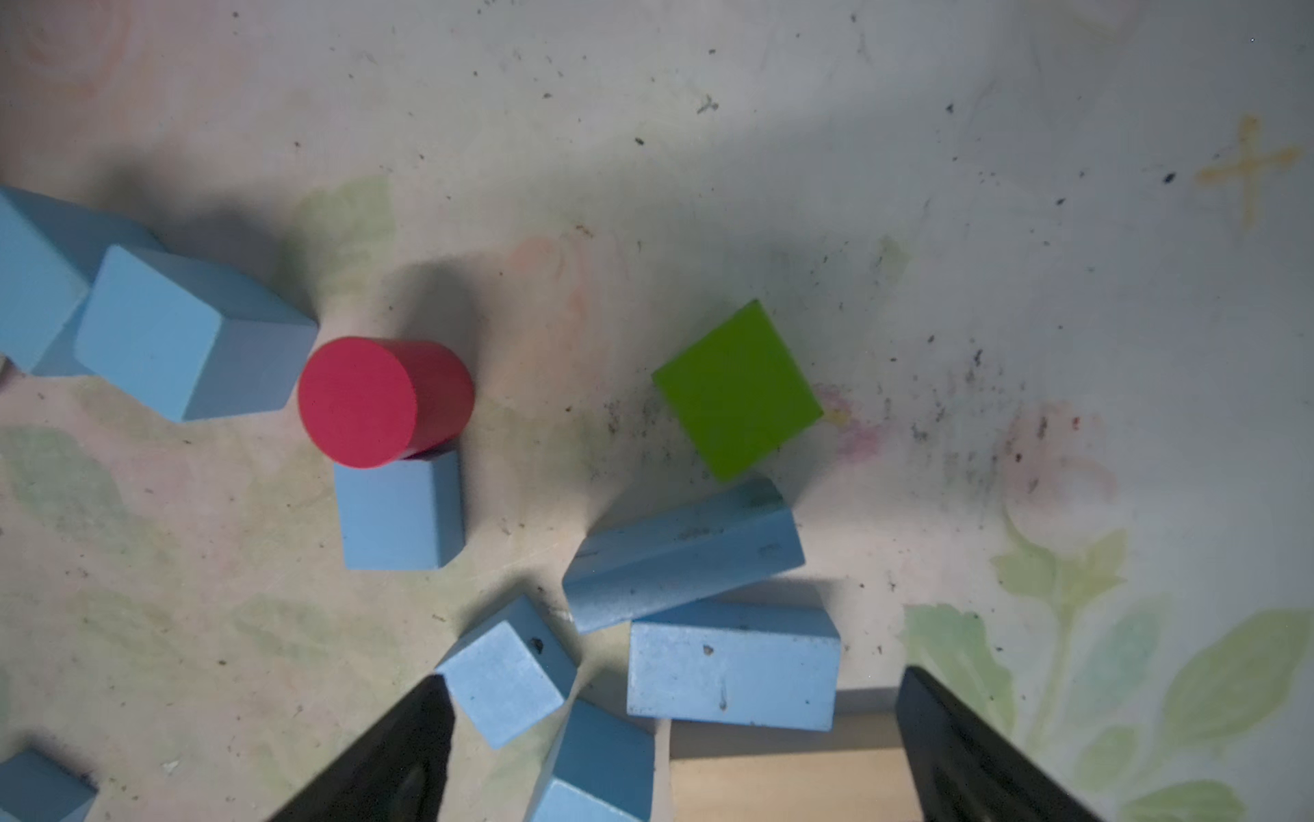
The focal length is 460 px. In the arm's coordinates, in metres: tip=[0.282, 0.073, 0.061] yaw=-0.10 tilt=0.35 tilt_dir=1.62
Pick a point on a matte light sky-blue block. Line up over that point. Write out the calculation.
Matte light sky-blue block: pixel (723, 663)
Where the gripper would land: (672, 624)
Offset right in the image ≈ 0.015 m
Offset up in the image ≈ -0.017 m
Image right, in the arm's axes = (cos(yaw), sin(yaw)) = (cos(-0.10), sin(-0.10)) = (0.995, -0.100)
Image up, in the arm's axes = (-sin(yaw), cos(yaw)) = (0.100, 0.995)
Move = offset right · image right + offset up · image up = 0.015 · (0.995, -0.100) + (-0.017) · (0.100, 0.995) = (0.013, -0.018) m
Goal = tip + move = (0.282, 0.073) + (0.013, -0.018) = (0.295, 0.055) m
Distance to move = √(0.013² + (-0.018)²) = 0.022 m
Lined up to begin with (within 0.02 m)? 0.022 ≥ 0.02, so no
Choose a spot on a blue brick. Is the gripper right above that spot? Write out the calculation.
Blue brick: pixel (508, 669)
Where the gripper would land: (672, 624)
Offset right in the image ≈ -0.048 m
Offset up in the image ≈ -0.020 m
Image right, in the arm's axes = (cos(yaw), sin(yaw)) = (cos(-0.10), sin(-0.10)) = (0.995, -0.100)
Image up, in the arm's axes = (-sin(yaw), cos(yaw)) = (0.100, 0.995)
Move = offset right · image right + offset up · image up = -0.048 · (0.995, -0.100) + (-0.020) · (0.100, 0.995) = (-0.050, -0.015) m
Goal = tip + move = (0.282, 0.073) + (-0.050, -0.015) = (0.232, 0.058) m
Distance to move = √((-0.050)² + (-0.015)²) = 0.052 m
Lined up (within 0.02 m)? 0.052 ≥ 0.02, so no
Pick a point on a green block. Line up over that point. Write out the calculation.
Green block: pixel (736, 389)
Where the gripper would land: (672, 624)
Offset right in the image ≈ 0.015 m
Offset up in the image ≈ 0.057 m
Image right, in the arm's axes = (cos(yaw), sin(yaw)) = (cos(-0.10), sin(-0.10)) = (0.995, -0.100)
Image up, in the arm's axes = (-sin(yaw), cos(yaw)) = (0.100, 0.995)
Move = offset right · image right + offset up · image up = 0.015 · (0.995, -0.100) + 0.057 · (0.100, 0.995) = (0.021, 0.055) m
Goal = tip + move = (0.282, 0.073) + (0.021, 0.055) = (0.303, 0.128) m
Distance to move = √(0.021² + 0.055²) = 0.059 m
Lined up to begin with (within 0.02 m)? 0.059 ≥ 0.02, so no
